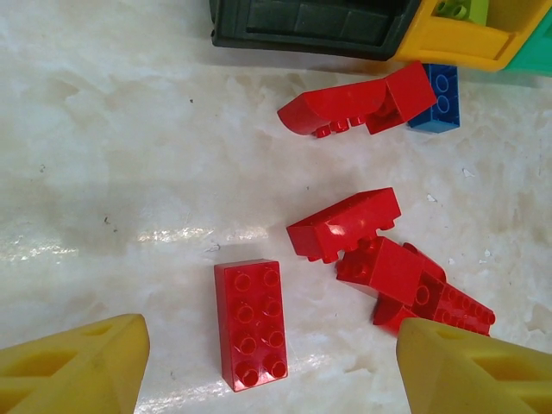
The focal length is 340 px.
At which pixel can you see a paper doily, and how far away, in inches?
paper doily not visible
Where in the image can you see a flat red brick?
249,323
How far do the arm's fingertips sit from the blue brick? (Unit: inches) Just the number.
9.1
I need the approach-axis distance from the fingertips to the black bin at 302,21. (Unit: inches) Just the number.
5.3
